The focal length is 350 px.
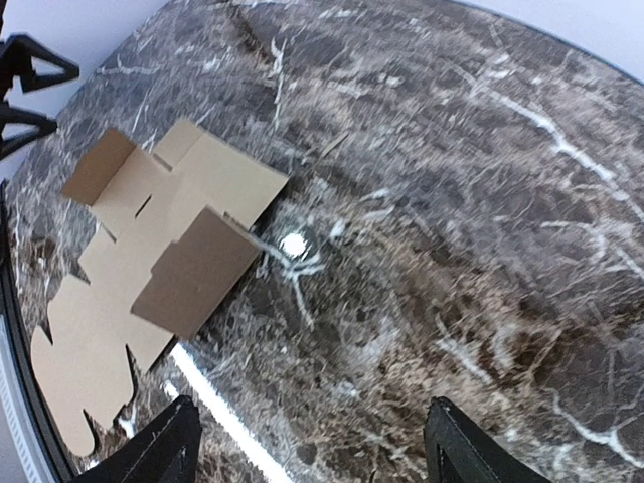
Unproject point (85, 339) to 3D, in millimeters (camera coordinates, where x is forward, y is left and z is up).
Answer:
(315, 253, -108)

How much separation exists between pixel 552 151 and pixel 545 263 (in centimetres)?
10.0

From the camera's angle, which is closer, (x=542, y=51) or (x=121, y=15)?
(x=542, y=51)

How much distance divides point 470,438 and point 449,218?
19.8cm

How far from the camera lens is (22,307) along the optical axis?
383mm

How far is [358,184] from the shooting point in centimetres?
27.8

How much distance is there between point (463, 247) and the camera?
0.232 meters

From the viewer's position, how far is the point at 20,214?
0.485m

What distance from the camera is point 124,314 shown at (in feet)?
1.006

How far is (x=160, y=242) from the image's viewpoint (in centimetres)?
32.3

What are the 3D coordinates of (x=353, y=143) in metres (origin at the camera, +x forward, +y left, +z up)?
(0.295, -0.036, 0.087)

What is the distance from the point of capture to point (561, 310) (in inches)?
7.56

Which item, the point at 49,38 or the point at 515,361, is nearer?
the point at 515,361

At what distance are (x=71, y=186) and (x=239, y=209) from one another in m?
0.201

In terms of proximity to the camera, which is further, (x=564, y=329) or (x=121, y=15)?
(x=121, y=15)

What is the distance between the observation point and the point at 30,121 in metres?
0.206

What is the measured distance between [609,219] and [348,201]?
0.707 feet
